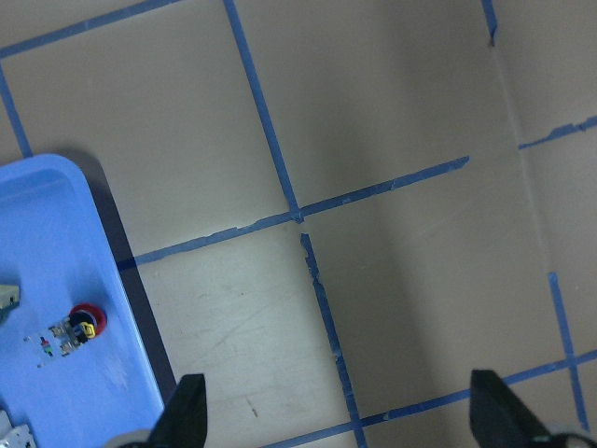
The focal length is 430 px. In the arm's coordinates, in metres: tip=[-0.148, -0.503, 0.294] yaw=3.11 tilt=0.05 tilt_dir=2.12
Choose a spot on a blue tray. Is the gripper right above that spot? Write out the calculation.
Blue tray: pixel (96, 394)
Where the gripper would land: (305, 239)
Error right in the picture ≈ -0.229 m
Error up in the picture ≈ -0.168 m
Picture right, in the arm's axes = (cos(yaw), sin(yaw)) = (cos(3.11), sin(3.11)) = (-1.000, 0.032)
Picture up, in the arm's axes = (-sin(yaw), cos(yaw)) = (-0.032, -1.000)
Move = error right * picture right + error up * picture up = -0.229 * (-1.000, 0.032) + (-0.168) * (-0.032, -1.000) = (0.234, 0.161) m
New position = tip + move = (-0.148, -0.503) + (0.234, 0.161) = (0.086, -0.342) m
Length of the move = sqrt(0.234^2 + 0.161^2) = 0.284 m
Lined up (within 0.02 m)? 0.284 >= 0.02, so no
